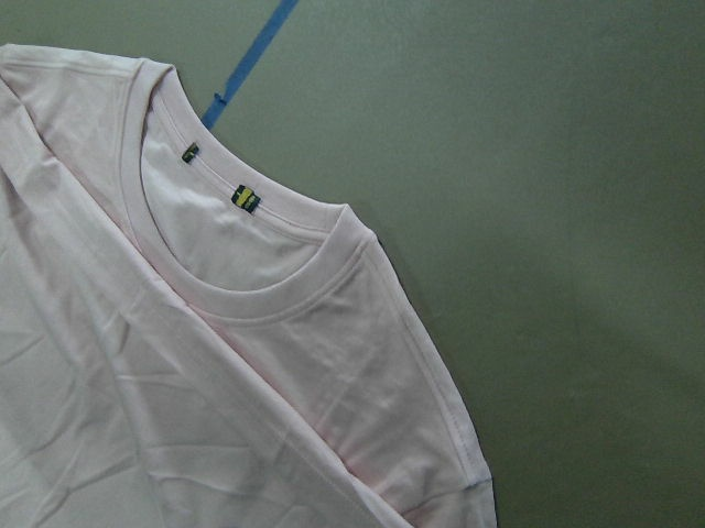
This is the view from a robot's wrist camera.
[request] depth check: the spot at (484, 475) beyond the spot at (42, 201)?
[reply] no
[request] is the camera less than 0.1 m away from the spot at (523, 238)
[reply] no
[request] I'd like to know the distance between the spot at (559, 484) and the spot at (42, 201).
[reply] 0.363 m
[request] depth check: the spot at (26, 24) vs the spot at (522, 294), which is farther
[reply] the spot at (26, 24)
